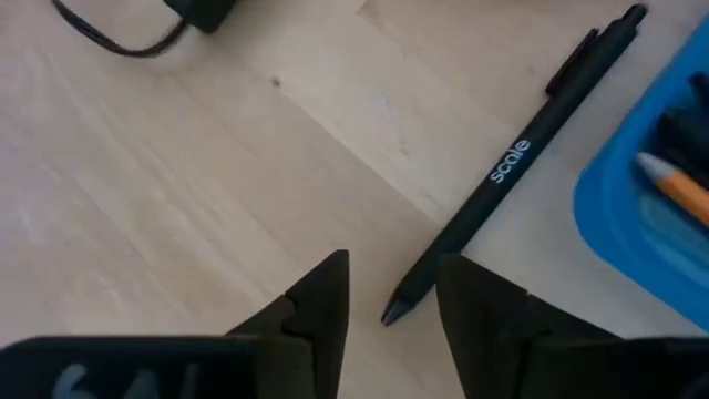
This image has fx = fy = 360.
Does the ray from the fingers go within 3.2 cm of the black pen at (521, 166)? Answer yes or no.
=> No.
By how much should the gripper move forward to bring its tips level with the black pen at (521, 166)? Answer in centimeters. Roughly is fine.
=> About 3 cm.
